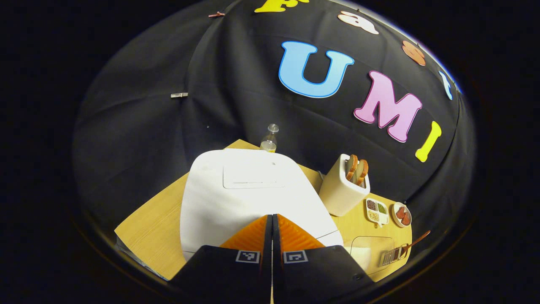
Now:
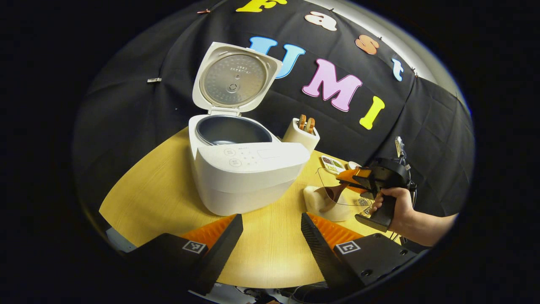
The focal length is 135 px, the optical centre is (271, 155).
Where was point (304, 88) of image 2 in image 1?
[357, 112]
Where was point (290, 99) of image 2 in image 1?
[339, 126]
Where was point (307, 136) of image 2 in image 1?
[355, 191]
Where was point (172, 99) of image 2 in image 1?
[202, 116]
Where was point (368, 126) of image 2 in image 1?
[423, 159]
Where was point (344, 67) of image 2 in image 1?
[401, 83]
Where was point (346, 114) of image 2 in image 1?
[403, 145]
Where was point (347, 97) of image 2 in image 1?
[406, 123]
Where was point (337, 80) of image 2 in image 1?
[396, 101]
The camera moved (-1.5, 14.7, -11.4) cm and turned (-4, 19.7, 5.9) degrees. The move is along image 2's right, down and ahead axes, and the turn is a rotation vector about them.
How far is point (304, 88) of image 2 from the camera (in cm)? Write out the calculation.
In image 1: (357, 112)
Lens distortion: too large to triangulate
Estimated depth ≈ 65.8 cm
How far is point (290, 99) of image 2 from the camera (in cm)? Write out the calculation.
In image 1: (339, 126)
Lens distortion: too large to triangulate
Estimated depth ≈ 69.1 cm
